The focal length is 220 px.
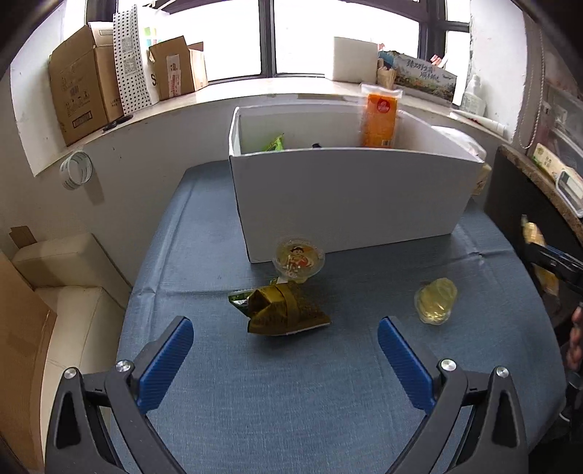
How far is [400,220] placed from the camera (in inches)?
8.84

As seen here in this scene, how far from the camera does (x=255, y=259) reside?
23.1cm

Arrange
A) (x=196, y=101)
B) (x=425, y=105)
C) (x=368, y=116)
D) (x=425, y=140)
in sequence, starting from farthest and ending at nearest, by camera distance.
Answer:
(x=425, y=105)
(x=196, y=101)
(x=368, y=116)
(x=425, y=140)

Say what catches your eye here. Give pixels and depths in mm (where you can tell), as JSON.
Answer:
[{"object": "cream seat", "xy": [69, 284]}, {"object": "orange packet", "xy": [379, 117], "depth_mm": 304}, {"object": "clear yellow jelly cup", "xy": [435, 301]}, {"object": "green-brown wrapped snack", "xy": [284, 310], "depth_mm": 166}, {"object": "printed lid", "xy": [299, 259], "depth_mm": 201}, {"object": "white box", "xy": [346, 197], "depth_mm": 190}]

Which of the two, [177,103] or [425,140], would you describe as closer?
[425,140]

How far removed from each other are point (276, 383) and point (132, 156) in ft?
1.634

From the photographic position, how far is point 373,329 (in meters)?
0.183

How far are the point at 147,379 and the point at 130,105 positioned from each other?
2.562 ft

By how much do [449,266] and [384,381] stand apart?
0.556ft

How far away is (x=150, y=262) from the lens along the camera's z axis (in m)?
0.240

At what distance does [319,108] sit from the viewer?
300mm

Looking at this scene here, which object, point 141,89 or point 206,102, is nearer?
point 206,102

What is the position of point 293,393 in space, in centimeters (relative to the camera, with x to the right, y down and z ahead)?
(0.4, 10.9, 14.9)

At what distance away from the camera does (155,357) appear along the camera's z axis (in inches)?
2.79

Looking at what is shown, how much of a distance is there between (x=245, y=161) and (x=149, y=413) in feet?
0.731

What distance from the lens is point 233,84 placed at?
1.882 ft

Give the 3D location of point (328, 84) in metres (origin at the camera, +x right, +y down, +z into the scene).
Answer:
(0.117, -0.473, 0.493)

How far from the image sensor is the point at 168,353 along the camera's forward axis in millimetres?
80
